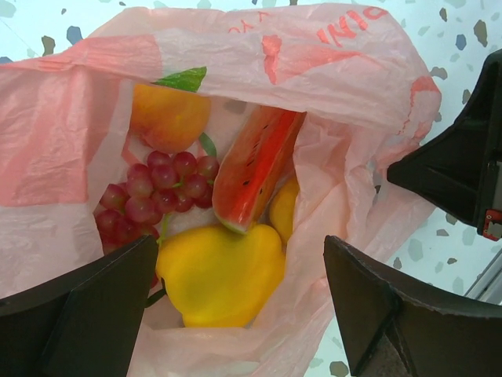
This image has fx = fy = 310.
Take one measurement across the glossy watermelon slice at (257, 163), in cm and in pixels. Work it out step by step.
Actual size ≈ 3.9 cm
Endpoints: (231, 147), (280, 178)
Size in pixels = sqrt((280 - 231)^2 + (178 - 147)^2) = 58 px
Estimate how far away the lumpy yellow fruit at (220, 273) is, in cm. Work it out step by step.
Actual size ≈ 6.3 cm
Endpoints: (220, 225), (222, 327)
Size in pixels = sqrt((222 - 220)^2 + (327 - 225)^2) = 102 px
Depth = focal length * actual size / size in pixels = 310 * 6.3 / 102 = 19.1 cm
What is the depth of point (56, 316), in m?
0.072
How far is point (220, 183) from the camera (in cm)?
19.9
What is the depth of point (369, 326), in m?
0.092
